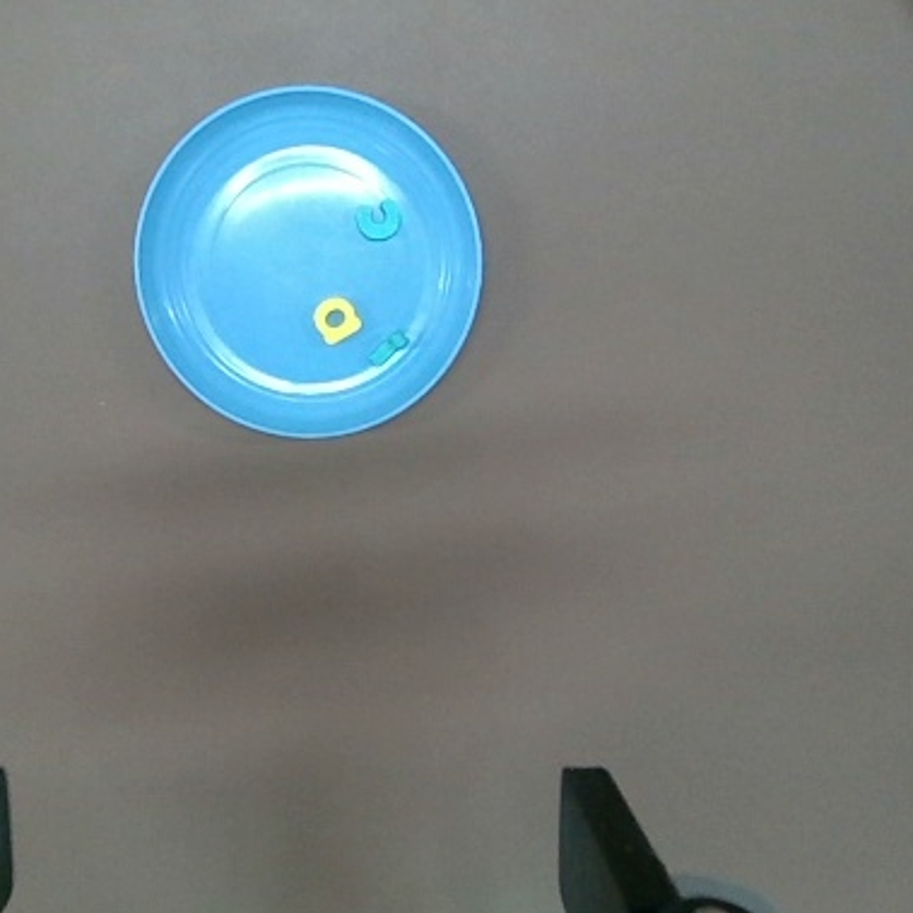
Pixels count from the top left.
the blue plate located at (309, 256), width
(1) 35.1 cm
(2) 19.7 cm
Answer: 2
